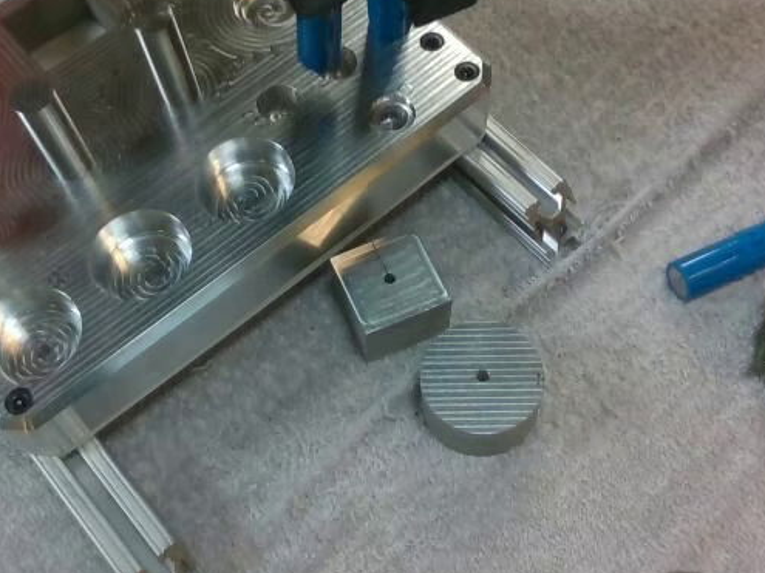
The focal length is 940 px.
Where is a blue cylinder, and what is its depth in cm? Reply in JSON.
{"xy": [756, 247], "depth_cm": 40.3}
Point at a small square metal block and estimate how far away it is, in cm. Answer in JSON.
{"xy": [396, 300], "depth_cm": 38.8}
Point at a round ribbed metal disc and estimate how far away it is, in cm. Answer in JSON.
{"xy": [482, 377], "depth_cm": 37.6}
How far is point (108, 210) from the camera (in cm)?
38.2
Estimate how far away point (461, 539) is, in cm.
37.6
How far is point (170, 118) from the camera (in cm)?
39.8
